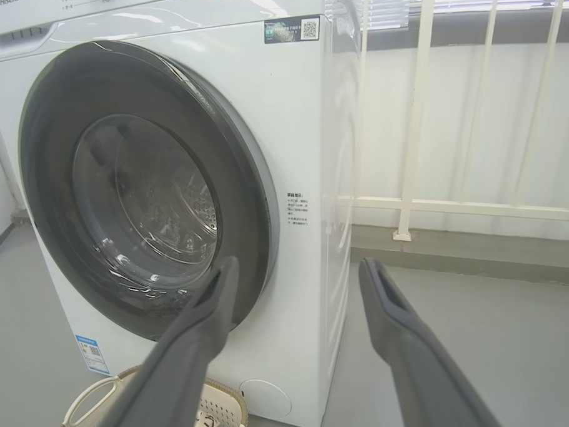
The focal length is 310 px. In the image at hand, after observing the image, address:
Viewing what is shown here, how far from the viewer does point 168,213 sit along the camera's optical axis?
1.884 feet

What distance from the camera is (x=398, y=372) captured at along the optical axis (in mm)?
72

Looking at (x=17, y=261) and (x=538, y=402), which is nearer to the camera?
(x=538, y=402)

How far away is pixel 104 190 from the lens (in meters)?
0.603

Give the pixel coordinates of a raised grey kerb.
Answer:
(514,261)

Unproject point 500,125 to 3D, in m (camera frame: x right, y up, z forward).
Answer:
(0.804, 0.326, 1.152)

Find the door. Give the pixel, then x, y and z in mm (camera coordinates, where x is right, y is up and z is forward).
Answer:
[139, 192], at (-269, 39, 578)

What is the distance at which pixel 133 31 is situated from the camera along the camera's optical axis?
440mm

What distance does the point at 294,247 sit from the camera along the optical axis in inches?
17.99

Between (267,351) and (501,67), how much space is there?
4.050 feet

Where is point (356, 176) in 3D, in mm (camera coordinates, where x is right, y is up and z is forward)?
(317, 161, 1377)

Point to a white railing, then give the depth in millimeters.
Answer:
[485,209], 1214 millimeters

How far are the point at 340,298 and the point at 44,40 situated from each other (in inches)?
28.58

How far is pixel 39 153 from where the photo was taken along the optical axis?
0.528 metres

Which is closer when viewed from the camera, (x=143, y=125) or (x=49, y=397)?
(x=143, y=125)

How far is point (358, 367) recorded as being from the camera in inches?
29.81

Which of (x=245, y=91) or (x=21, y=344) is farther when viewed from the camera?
(x=21, y=344)

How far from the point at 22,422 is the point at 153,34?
2.766 ft

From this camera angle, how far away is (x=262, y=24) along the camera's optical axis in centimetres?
38.4

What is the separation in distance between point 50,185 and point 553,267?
149.4 cm
